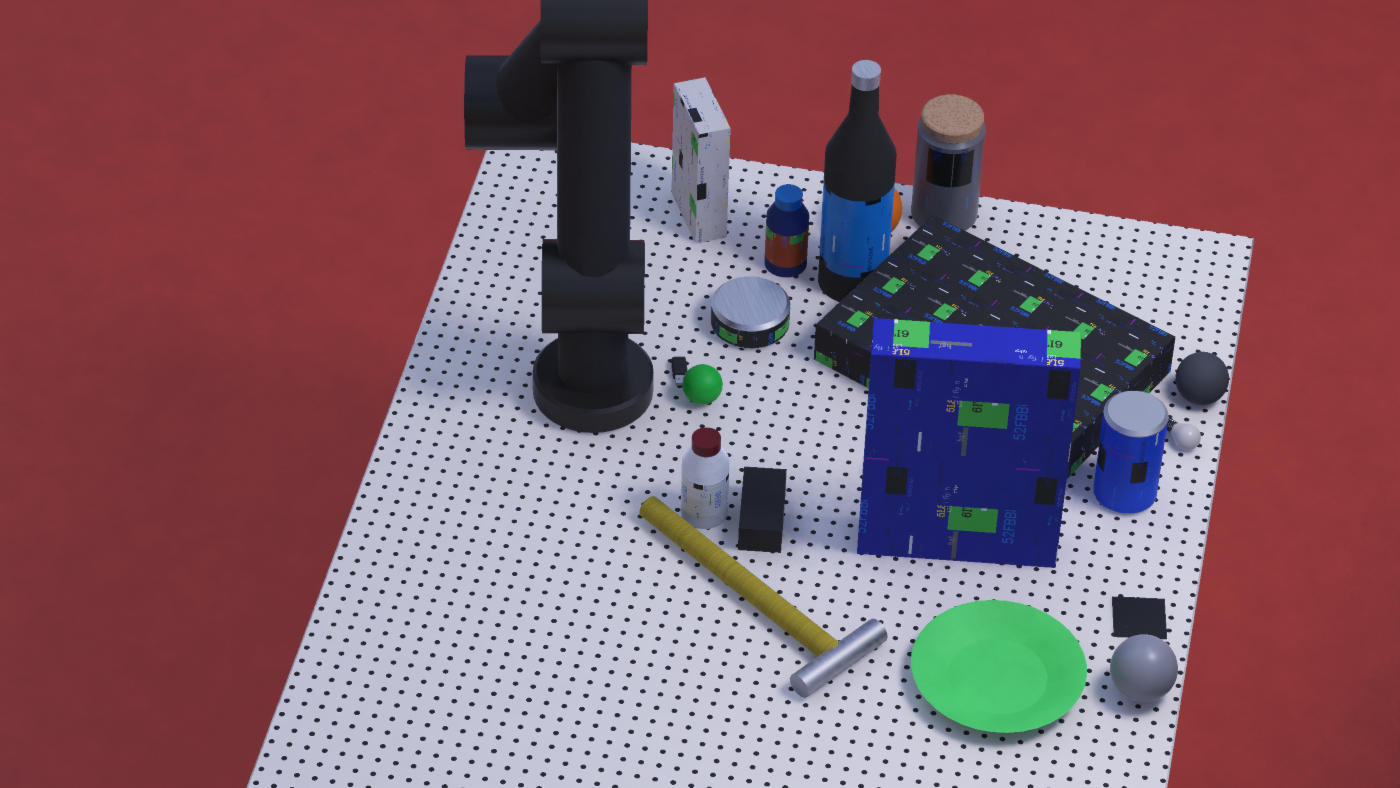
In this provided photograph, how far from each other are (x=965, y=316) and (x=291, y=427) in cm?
119.2

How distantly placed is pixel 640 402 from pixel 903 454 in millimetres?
348

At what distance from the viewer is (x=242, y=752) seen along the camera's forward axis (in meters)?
4.638

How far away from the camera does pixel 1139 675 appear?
3.804 meters

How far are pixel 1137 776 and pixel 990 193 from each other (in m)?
1.719

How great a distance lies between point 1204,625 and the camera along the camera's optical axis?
481.4 cm

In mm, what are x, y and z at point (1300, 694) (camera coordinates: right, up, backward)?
(729, -365, -4738)

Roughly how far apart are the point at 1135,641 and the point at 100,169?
2.068 metres

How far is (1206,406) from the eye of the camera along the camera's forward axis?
4145 millimetres

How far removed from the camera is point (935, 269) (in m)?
4.209

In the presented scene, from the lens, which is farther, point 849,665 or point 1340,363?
point 1340,363

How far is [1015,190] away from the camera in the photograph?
5.379m

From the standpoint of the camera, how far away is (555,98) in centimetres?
396.6

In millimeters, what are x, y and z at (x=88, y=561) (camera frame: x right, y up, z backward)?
(-760, -208, -4851)

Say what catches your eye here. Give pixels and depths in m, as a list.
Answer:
- hammer [771,603]: 3.900 m
- can [750,312]: 4.182 m

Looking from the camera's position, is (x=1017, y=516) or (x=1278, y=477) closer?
(x=1017, y=516)

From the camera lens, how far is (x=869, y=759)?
3.789 metres

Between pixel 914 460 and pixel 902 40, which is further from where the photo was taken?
pixel 902 40
